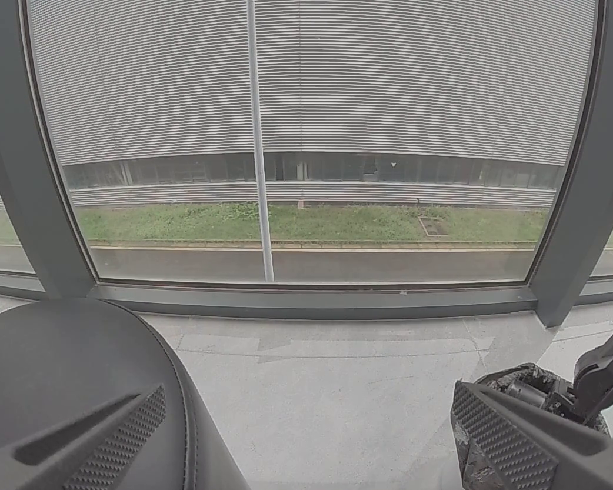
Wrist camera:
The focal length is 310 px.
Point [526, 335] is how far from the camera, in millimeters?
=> 730 mm.
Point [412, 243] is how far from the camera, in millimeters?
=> 788 mm.
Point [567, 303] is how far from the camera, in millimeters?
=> 684 mm.
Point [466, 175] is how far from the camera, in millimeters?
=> 683 mm.
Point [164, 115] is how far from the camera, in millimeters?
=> 626 mm.
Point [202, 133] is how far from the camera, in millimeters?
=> 650 mm.
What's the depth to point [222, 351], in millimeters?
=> 737 mm.
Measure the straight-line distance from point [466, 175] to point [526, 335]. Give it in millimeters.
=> 489 mm.
